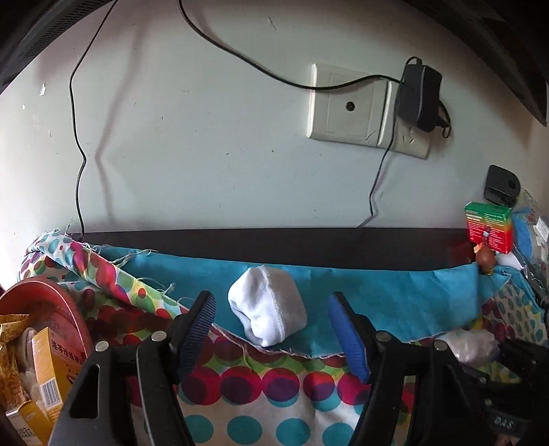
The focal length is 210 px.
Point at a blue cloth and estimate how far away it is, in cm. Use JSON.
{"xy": [395, 298], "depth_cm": 18.8}
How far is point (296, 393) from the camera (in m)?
0.122
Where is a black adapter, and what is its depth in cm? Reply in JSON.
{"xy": [420, 98], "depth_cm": 12.8}
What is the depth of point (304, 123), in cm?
19.7
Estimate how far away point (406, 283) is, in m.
0.203
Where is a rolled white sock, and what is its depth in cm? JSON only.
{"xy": [268, 305], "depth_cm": 14.0}
